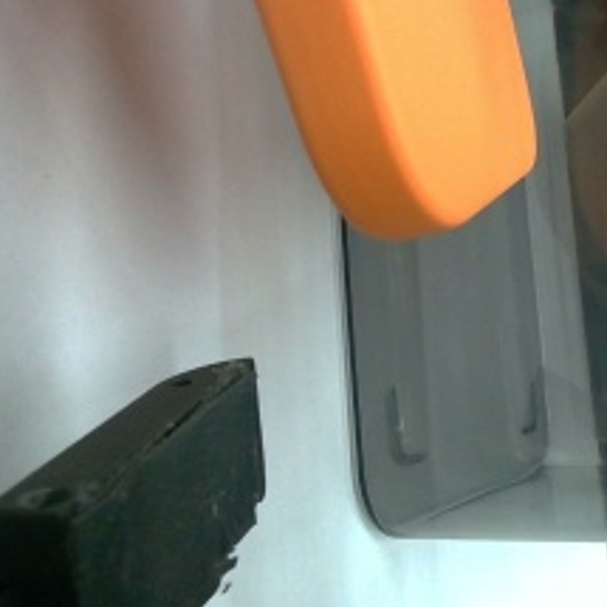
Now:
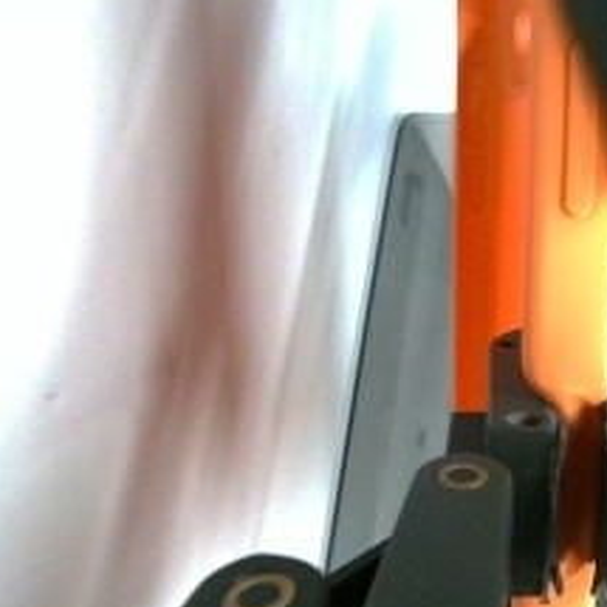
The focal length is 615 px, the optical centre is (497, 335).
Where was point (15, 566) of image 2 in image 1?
out of view
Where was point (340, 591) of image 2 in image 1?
on the gripper
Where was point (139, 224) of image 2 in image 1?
out of view
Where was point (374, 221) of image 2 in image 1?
out of view
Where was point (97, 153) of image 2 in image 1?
out of view
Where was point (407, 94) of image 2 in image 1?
out of view
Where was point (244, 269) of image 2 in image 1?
out of view
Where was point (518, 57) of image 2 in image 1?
out of view
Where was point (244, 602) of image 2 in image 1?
on the gripper
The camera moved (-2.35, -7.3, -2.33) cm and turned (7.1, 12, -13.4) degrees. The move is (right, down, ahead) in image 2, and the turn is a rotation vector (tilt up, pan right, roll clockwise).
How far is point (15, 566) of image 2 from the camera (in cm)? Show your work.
In image 1: out of view, so can't triangulate
Depth ≈ 8.1 cm
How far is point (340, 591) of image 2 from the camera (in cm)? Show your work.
In image 1: it moves with the camera, so can't triangulate
Depth ≈ 6.2 cm
